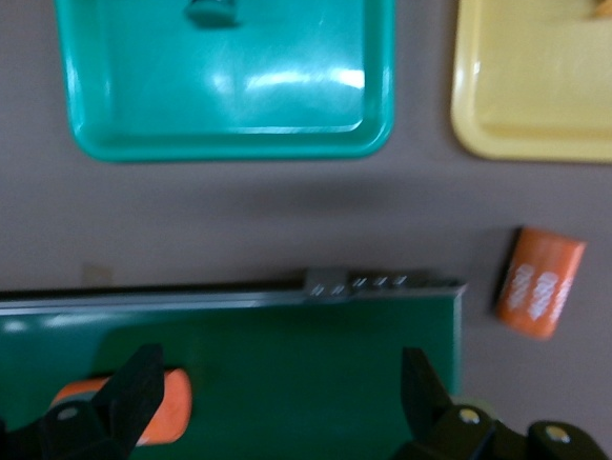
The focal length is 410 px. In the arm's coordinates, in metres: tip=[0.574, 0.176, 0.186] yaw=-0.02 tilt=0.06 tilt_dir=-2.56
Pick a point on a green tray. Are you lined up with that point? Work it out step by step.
Green tray: pixel (292, 83)
Where the gripper would land: (309, 245)
Gap right in the image ≈ -0.011 m
Gap up in the image ≈ 0.134 m
Image right, in the arm's axes = (cos(yaw), sin(yaw)) = (cos(-0.02), sin(-0.02)) = (1.000, -0.020)
Image up, in the arm's axes = (-sin(yaw), cos(yaw)) = (0.020, 1.000)
Move = gap right × image right + gap up × image up = -0.011 × (1.000, -0.020) + 0.134 × (0.020, 1.000) = (-0.008, 0.134) m
Goal = tip + move = (0.574, 0.176) + (-0.008, 0.134) = (0.566, 0.310) m
Distance to move = √((-0.008)² + 0.134²) = 0.134 m
Lined up (within 0.02 m)? 0.134 ≥ 0.02, so no
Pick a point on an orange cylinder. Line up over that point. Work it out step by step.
Orange cylinder: pixel (547, 257)
Where the gripper would land: (309, 245)
Gap right in the image ≈ 0.190 m
Gap up in the image ≈ -0.005 m
Image right, in the arm's axes = (cos(yaw), sin(yaw)) = (cos(-0.02), sin(-0.02)) = (1.000, -0.020)
Image up, in the arm's axes = (-sin(yaw), cos(yaw)) = (0.020, 1.000)
Move = gap right × image right + gap up × image up = 0.190 × (1.000, -0.020) + (-0.005) × (0.020, 1.000) = (0.190, -0.009) m
Goal = tip + move = (0.574, 0.176) + (0.190, -0.009) = (0.764, 0.167) m
Distance to move = √(0.190² + (-0.009)²) = 0.190 m
Lined up already (within 0.02 m)? 0.190 ≥ 0.02, so no
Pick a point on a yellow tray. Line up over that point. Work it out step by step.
Yellow tray: pixel (549, 86)
Where the gripper would land: (309, 245)
Gap right in the image ≈ 0.194 m
Gap up in the image ≈ 0.128 m
Image right, in the arm's axes = (cos(yaw), sin(yaw)) = (cos(-0.02), sin(-0.02)) = (1.000, -0.020)
Image up, in the arm's axes = (-sin(yaw), cos(yaw)) = (0.020, 1.000)
Move = gap right × image right + gap up × image up = 0.194 × (1.000, -0.020) + 0.128 × (0.020, 1.000) = (0.197, 0.124) m
Goal = tip + move = (0.574, 0.176) + (0.197, 0.124) = (0.771, 0.300) m
Distance to move = √(0.197² + 0.124²) = 0.233 m
Lined up already (within 0.02 m)? 0.233 ≥ 0.02, so no
